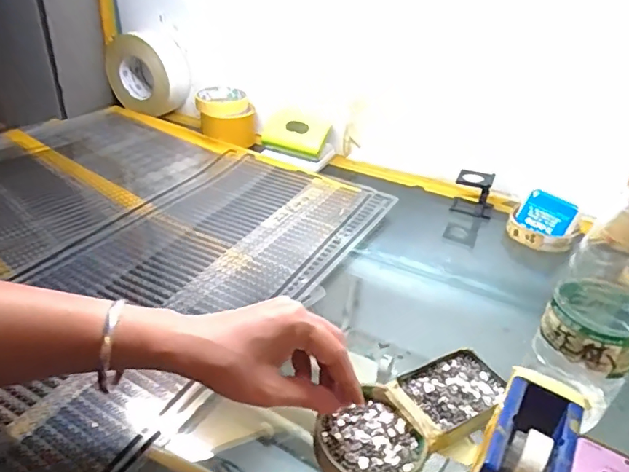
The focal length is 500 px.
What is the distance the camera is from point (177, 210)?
65.4 centimetres

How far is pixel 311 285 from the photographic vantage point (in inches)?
20.52

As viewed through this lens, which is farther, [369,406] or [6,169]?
[6,169]

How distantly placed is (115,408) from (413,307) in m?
0.90

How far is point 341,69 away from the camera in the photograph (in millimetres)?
1115

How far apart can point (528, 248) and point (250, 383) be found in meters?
0.46

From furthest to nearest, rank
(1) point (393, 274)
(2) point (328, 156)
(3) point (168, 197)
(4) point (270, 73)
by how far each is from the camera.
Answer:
(4) point (270, 73)
(1) point (393, 274)
(2) point (328, 156)
(3) point (168, 197)

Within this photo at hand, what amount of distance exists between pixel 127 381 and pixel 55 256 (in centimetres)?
22.5

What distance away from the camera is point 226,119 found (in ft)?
2.67

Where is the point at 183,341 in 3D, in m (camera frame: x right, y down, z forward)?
(-0.082, 0.066, 0.310)

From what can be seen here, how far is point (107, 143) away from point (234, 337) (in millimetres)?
617

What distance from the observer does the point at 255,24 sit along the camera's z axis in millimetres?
985

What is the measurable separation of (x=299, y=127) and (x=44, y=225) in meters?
0.38

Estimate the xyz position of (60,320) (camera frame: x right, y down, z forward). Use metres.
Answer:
(-0.155, 0.051, 0.302)

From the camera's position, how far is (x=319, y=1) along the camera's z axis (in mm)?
983

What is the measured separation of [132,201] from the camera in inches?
25.96

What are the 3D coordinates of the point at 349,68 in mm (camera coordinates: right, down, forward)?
(78, -372, 1116)

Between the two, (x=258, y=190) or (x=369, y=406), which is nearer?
(x=369, y=406)

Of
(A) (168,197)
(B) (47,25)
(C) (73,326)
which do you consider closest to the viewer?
(C) (73,326)

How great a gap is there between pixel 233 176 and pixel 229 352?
1.487ft

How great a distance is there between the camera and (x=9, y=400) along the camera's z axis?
1.241 ft

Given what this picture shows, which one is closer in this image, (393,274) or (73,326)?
(73,326)

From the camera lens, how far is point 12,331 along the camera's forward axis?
0.959 feet
